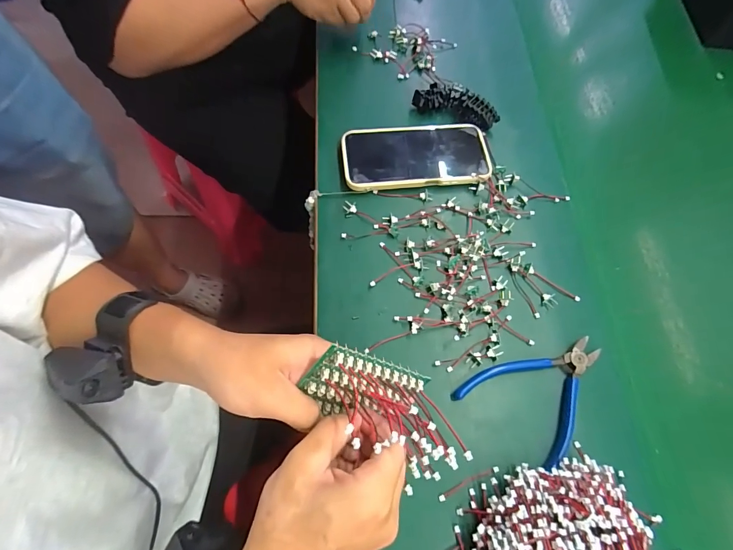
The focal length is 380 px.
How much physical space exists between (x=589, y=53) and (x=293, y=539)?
55.21 inches

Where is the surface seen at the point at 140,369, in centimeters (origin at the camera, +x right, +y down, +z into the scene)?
(-17.7, 7.4, 29.5)

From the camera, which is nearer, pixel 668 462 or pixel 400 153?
pixel 400 153

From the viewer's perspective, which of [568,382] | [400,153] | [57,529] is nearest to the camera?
[57,529]

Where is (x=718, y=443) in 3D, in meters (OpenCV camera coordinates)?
(0.755, 0.361, 0.808)

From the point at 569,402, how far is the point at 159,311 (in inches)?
14.28

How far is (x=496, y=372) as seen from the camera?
1.180 ft

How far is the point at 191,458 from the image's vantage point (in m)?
0.422

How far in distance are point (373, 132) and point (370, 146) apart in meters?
0.022

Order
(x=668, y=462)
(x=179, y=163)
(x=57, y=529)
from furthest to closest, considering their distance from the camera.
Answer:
(x=179, y=163) > (x=668, y=462) > (x=57, y=529)

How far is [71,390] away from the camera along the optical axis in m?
0.246

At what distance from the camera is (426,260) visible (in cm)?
40.3

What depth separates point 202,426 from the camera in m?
0.447

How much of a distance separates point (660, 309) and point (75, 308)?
0.574m

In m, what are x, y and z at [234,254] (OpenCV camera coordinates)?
(-0.443, -0.069, 1.265)

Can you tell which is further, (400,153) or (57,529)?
(400,153)

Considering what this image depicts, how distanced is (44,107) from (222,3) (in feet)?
0.800

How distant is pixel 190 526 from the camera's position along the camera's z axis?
0.247 m

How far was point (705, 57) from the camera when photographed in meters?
0.588

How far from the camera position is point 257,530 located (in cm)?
21.4

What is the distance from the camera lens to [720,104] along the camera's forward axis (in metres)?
0.609

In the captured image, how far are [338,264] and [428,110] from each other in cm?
23.9

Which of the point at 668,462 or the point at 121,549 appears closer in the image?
the point at 121,549
